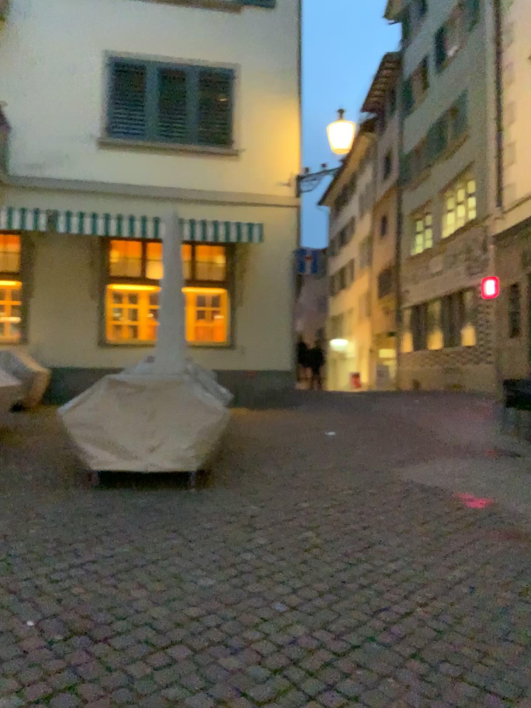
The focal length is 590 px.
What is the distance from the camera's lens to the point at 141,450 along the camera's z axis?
15.9 ft

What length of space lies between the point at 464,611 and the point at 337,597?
640 millimetres

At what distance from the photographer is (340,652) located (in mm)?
2555

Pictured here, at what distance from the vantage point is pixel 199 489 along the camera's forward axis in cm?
487

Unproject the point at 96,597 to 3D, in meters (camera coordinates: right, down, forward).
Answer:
(-0.83, 1.24, 2.92)

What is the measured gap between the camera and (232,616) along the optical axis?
9.28 ft

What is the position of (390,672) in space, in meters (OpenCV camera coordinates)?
(0.52, 1.34, 2.43)

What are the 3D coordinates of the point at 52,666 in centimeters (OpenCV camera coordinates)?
(-84, 127, 235)

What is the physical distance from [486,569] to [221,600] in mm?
1661

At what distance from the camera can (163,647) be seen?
253 centimetres

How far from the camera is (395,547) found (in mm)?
3836

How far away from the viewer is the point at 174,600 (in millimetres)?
2955

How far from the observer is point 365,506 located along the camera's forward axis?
4.68 meters

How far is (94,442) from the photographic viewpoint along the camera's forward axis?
15.6 feet

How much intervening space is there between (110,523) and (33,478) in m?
1.13
